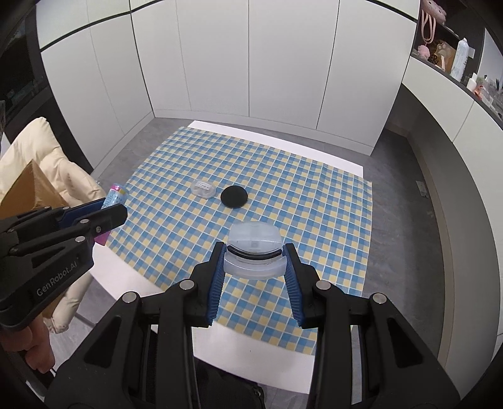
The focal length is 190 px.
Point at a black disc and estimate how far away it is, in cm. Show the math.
Pixel: (234, 196)
Edge pixels: (220, 199), (247, 194)
Size in the image = √((247 - 220)² + (199 - 194)²) = 27 px
Real size ≈ 5.7 cm
Distance = focal length × real size / size in the image = 190 × 5.7 / 27 = 40.1 cm
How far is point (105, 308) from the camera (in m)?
0.616
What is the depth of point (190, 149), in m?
0.503
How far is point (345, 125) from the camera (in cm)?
109.6
